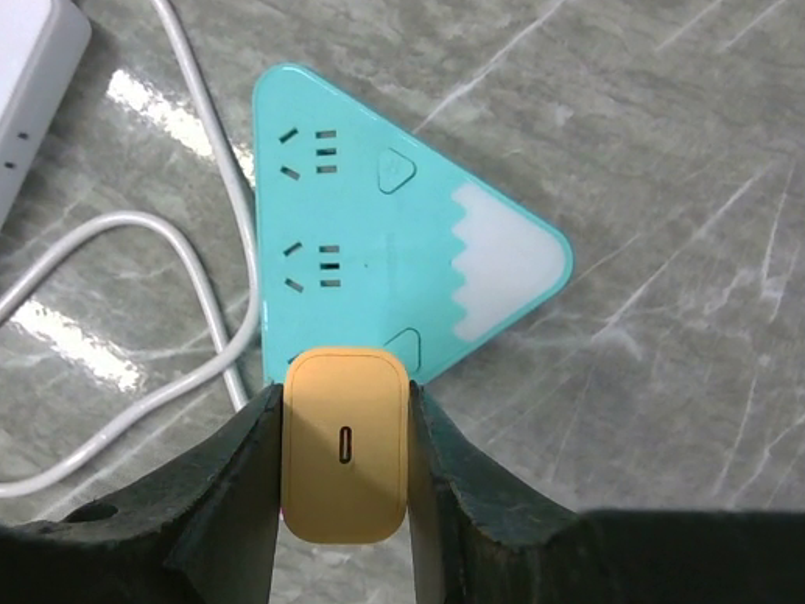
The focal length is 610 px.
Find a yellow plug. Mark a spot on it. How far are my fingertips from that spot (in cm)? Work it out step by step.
Where the fingertips would meet: pixel (344, 399), depth ≈ 14.9 cm
Yellow plug: pixel (346, 393), depth ≈ 13.4 cm
Forward = object depth − fingertip depth = 13.4 − 14.9 = -1.5 cm
Right of the fingertips ≈ 0.1 cm
Down from the fingertips ≈ -0.3 cm
Distance = √(forward² + right² + down²) = √((-1.5)² + 0.1² + (-0.3)²) = 1.5 cm
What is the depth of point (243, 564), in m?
0.100
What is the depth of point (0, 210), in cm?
25.1
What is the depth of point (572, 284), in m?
0.265
